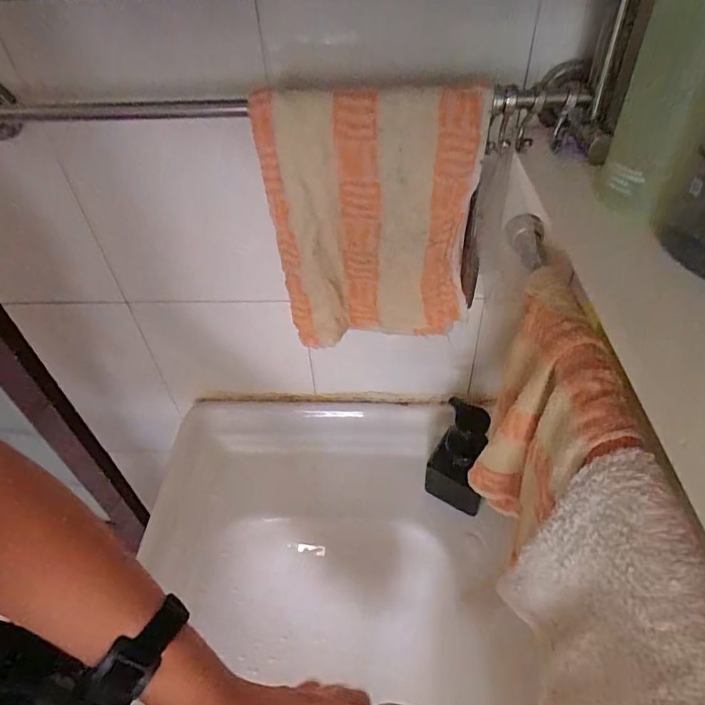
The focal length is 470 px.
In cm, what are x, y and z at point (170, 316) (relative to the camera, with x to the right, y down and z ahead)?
(-21.2, -4.2, 55.1)

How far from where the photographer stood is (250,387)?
625 millimetres

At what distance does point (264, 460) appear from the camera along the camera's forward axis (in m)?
0.62

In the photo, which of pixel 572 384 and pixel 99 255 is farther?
pixel 99 255

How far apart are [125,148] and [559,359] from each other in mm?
399

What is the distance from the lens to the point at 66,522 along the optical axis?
33.6 centimetres

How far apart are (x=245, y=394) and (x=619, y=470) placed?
49.1 cm

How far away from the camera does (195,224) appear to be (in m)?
0.47

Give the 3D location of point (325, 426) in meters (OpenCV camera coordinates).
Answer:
(-0.035, 0.096, 0.614)

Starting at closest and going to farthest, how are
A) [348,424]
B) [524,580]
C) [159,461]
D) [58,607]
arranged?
[524,580] → [58,607] → [348,424] → [159,461]

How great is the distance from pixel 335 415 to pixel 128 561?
1.014ft

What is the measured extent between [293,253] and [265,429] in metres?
0.32

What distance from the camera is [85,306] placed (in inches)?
21.21

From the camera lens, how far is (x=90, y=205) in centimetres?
46.3

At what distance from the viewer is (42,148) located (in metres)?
0.42

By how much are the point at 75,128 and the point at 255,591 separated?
19.98 inches

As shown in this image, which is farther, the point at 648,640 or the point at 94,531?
the point at 94,531

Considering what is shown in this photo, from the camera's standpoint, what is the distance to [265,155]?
33.2 centimetres

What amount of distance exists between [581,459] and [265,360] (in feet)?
1.36

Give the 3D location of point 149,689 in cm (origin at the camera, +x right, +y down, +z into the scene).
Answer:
(-14.4, 23.9, 33.5)

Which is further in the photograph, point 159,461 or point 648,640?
point 159,461

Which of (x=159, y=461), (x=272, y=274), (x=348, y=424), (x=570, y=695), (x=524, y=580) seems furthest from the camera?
(x=159, y=461)

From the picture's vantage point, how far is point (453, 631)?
0.52 meters
